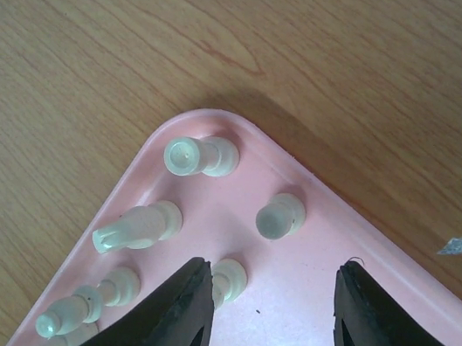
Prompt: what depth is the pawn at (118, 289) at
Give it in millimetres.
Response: About 147 mm.

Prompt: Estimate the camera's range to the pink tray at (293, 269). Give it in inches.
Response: About 5 in.

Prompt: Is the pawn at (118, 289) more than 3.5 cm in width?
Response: No.

